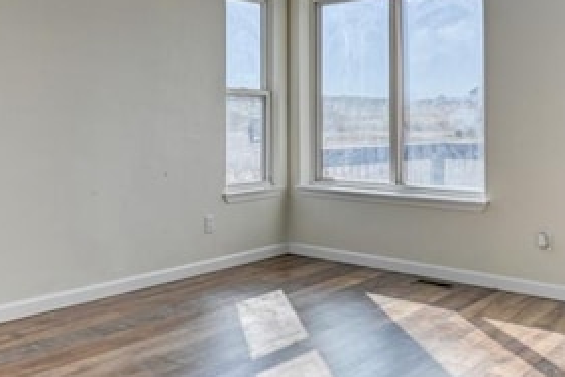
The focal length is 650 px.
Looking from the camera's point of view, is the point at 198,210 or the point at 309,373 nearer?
the point at 309,373

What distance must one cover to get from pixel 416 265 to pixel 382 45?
1.58 m

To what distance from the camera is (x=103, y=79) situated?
385cm

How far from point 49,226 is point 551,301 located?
9.61 feet

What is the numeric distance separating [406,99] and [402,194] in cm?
68

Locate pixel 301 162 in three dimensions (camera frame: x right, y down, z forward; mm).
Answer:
(151, -220, 5142)

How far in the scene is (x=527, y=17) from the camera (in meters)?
3.89

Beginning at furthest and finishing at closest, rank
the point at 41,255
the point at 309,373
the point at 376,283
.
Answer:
the point at 376,283 > the point at 41,255 > the point at 309,373

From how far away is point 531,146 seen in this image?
13.0ft

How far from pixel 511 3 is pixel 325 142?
69.9 inches

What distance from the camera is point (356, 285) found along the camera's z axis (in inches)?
168

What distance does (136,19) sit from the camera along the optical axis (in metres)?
3.98

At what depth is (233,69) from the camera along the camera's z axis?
4.76 m

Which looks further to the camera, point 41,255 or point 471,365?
point 41,255

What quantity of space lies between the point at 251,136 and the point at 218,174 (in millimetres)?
493

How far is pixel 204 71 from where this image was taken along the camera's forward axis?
446cm

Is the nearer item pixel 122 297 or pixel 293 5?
pixel 122 297

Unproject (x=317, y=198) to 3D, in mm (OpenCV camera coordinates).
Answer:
(272, 63, 5049)

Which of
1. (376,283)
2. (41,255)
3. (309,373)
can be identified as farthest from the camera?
(376,283)

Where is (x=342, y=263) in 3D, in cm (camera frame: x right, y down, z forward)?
(44, 53, 491)

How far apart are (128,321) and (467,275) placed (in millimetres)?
2148

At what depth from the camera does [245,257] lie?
16.0 feet

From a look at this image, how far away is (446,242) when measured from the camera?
4376 mm
